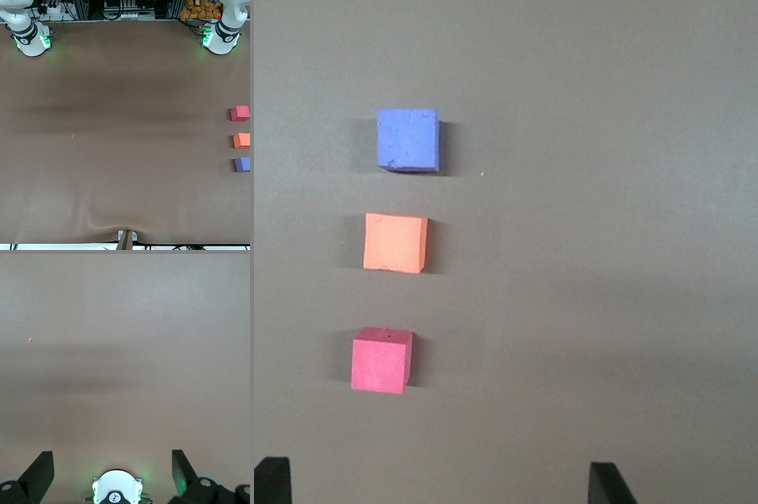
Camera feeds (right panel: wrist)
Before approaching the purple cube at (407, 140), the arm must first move 0.058 m to the left and 0.195 m up.
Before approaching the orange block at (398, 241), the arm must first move 0.070 m to the left and 0.090 m up.
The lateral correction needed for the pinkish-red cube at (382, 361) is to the left.
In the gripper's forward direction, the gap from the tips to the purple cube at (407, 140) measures 0.381 m.
